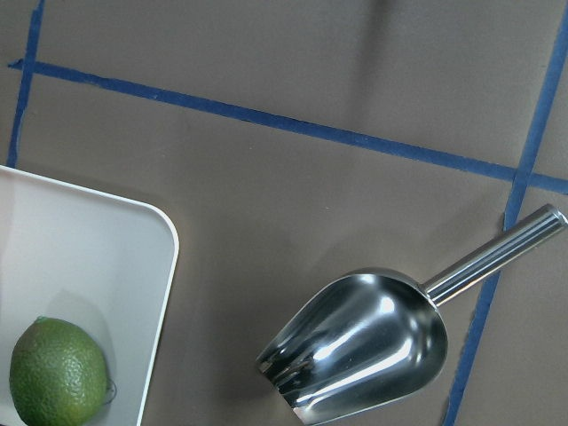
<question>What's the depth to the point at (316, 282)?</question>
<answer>33.1 cm</answer>
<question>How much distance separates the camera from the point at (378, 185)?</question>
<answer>31.6 cm</answer>
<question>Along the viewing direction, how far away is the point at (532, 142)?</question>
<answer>30.0 cm</answer>
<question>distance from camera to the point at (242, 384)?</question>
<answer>34.4 cm</answer>
